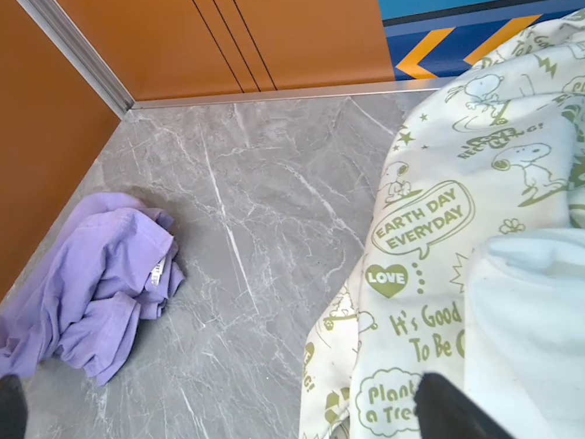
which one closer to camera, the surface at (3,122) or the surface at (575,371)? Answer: The surface at (575,371).
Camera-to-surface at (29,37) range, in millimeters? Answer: 664 mm.
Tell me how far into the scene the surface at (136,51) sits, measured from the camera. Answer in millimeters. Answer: 724 mm.
